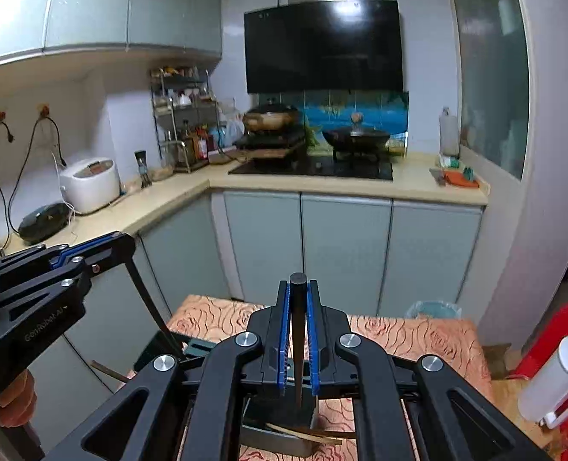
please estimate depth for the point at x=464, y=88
approx. 96.3 cm
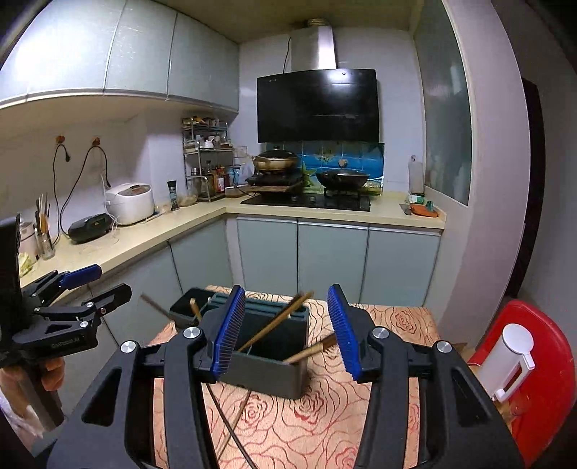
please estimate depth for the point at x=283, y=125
approx. 140.4 cm
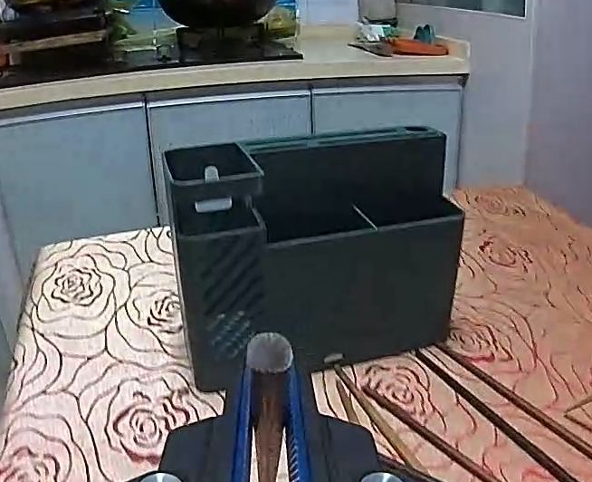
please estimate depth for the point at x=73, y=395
approx. 39.0 cm
